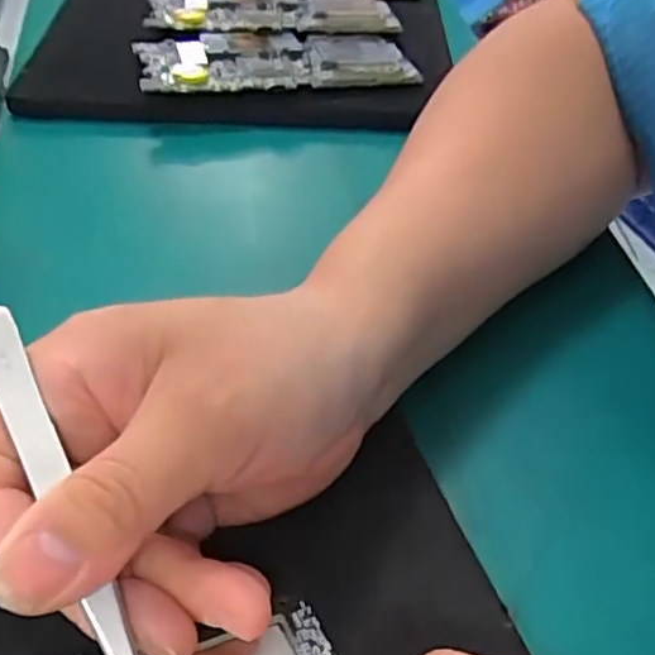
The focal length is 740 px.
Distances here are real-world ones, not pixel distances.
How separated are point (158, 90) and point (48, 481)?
0.289 meters

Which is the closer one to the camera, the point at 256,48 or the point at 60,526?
the point at 60,526

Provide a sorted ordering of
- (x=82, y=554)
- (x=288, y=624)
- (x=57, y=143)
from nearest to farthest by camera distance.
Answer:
(x=82, y=554)
(x=288, y=624)
(x=57, y=143)

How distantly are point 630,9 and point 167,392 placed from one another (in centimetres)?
24.2

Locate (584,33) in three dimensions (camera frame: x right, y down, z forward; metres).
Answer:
(0.106, -0.118, 0.325)

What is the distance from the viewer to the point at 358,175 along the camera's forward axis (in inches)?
17.11

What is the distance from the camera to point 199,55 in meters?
0.441

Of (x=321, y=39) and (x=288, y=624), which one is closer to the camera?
(x=288, y=624)

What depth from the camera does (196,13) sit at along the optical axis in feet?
1.593

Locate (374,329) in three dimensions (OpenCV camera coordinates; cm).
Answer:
(1.4, 0.2, 21.5)

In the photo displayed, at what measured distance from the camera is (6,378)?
7.01 inches

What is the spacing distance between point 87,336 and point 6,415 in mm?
26

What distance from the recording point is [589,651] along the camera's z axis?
8.26 inches

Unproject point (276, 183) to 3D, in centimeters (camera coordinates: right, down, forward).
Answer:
(-2.8, -7.7, 43.1)

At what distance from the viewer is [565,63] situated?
0.317m

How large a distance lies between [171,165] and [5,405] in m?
0.264

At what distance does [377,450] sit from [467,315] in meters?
0.063

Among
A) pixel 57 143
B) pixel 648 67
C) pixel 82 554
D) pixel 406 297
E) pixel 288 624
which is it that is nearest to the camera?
pixel 82 554

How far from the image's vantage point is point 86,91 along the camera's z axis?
0.420m

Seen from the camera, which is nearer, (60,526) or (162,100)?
(60,526)

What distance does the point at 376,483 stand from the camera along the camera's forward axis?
237 millimetres

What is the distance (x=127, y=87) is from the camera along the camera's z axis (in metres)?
0.419

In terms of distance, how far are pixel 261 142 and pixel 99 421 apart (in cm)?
27.8
